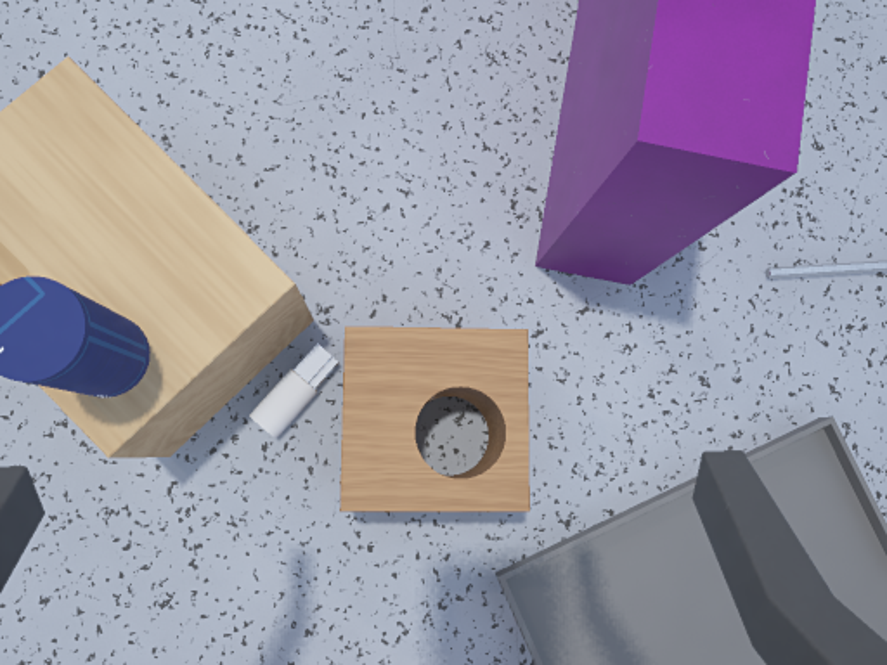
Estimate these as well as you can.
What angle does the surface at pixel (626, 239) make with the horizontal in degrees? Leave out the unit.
90
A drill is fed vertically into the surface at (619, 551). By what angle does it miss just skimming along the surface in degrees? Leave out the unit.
90
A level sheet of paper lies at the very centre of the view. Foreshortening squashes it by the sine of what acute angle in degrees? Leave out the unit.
80
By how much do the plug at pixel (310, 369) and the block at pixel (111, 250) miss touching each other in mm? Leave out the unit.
9
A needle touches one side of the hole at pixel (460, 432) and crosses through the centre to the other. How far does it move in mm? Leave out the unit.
34
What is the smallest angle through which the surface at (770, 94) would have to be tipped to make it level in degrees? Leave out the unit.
0
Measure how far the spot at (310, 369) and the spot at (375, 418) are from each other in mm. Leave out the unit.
51
